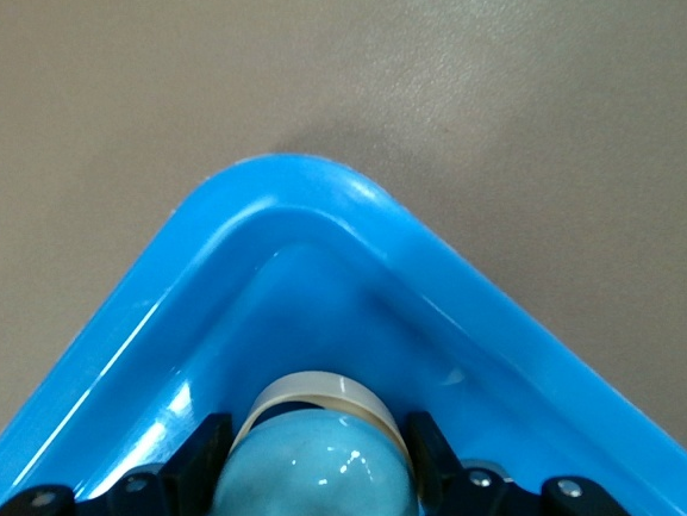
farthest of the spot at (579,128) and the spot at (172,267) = spot at (579,128)
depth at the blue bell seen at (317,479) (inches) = 5
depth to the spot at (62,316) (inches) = 6
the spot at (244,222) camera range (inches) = 5
